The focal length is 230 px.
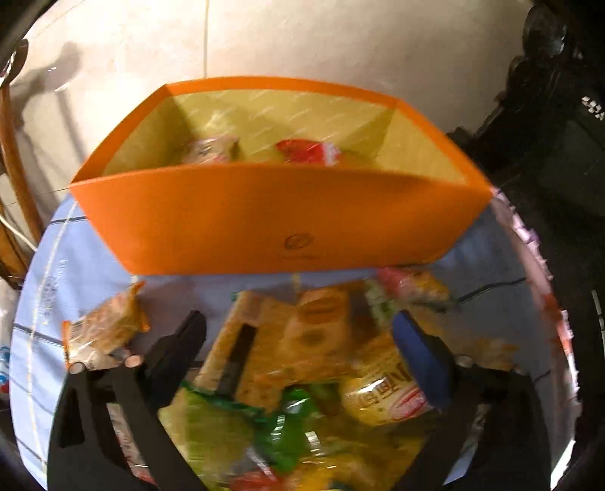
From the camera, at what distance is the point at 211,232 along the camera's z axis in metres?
0.143

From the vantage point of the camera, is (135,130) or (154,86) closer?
(135,130)

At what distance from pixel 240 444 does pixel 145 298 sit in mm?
142

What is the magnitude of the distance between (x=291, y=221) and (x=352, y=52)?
0.285 meters

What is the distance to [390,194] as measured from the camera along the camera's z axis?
5.26 inches

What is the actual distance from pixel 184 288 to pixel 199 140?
0.212 metres

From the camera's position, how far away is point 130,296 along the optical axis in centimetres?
14.9

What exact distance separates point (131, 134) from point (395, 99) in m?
0.329

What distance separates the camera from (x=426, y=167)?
9.27 inches

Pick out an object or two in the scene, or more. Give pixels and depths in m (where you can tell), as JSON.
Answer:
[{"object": "light blue cloth", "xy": [49, 287]}, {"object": "loose orange packet", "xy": [106, 328], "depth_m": 0.127}, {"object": "orange box", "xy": [235, 215], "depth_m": 0.133}, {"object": "red packet", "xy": [306, 151], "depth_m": 0.282}]

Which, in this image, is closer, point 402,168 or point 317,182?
point 317,182

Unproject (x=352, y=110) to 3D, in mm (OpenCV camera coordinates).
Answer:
(75, -195, 279)

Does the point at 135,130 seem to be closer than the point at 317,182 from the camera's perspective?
No

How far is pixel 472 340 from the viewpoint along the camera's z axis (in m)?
0.183

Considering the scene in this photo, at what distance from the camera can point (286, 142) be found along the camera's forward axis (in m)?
0.300

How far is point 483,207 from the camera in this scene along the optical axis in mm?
157

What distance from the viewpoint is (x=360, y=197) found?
0.134 m

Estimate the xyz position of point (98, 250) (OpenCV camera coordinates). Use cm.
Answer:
(-21.8, 0.1, 18.4)
